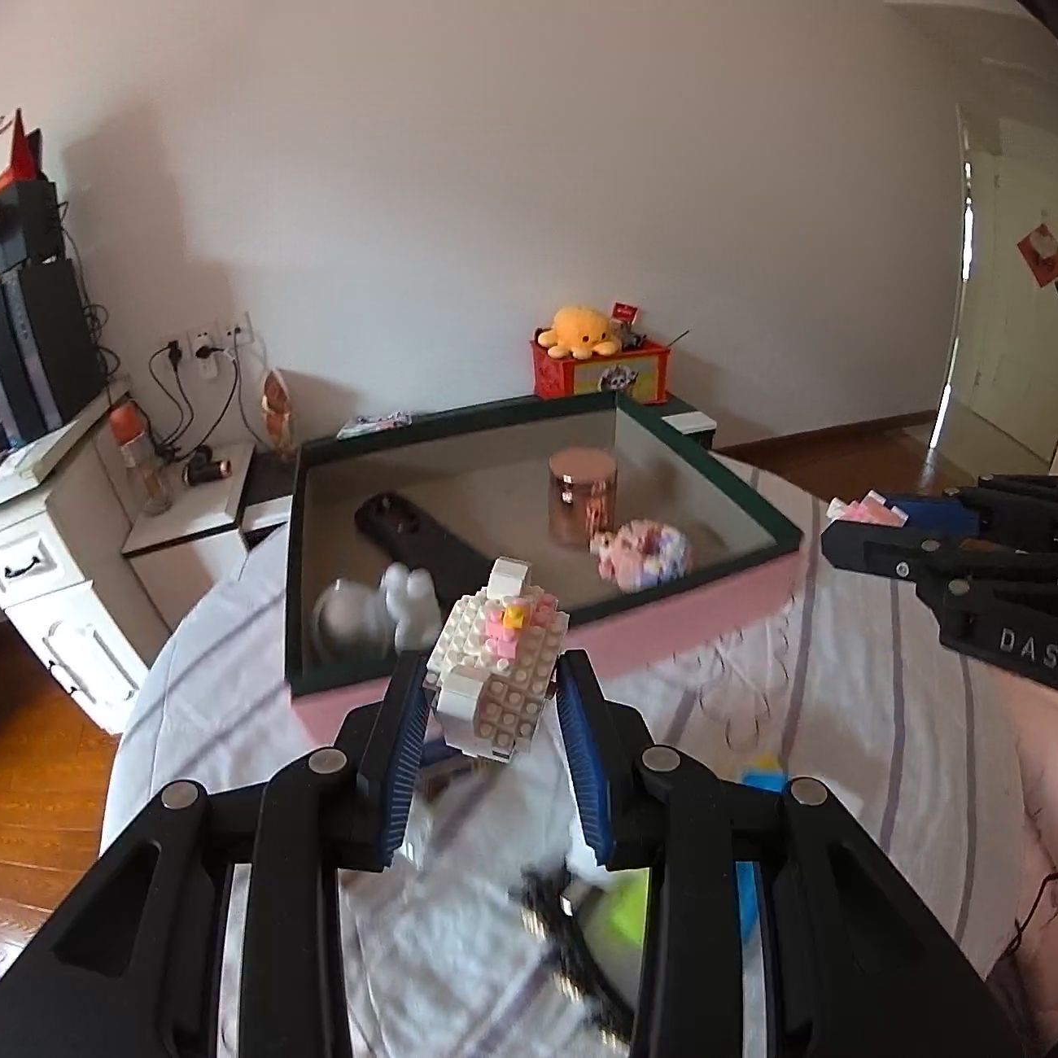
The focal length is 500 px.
[INFO] the jar seen at (583, 475) span across: 4 cm
[INFO] the jar seen at (583, 475) len: 7 cm
[INFO] range to the jar seen at (583, 475): 31 cm
[INFO] depth reading for the striped bed cover: 22 cm
